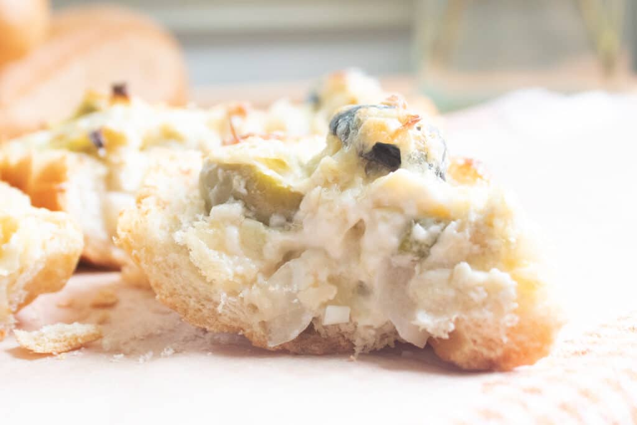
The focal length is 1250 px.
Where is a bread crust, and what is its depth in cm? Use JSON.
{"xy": [236, 315], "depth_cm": 22.4}
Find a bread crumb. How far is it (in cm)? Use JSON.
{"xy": [58, 338], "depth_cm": 22.7}
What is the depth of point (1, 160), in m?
0.289
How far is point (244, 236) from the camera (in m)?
0.223
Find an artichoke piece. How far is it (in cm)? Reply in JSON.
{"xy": [249, 190], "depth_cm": 22.4}
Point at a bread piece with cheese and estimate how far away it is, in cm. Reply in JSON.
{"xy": [347, 244], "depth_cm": 21.8}
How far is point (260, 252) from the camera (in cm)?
22.2
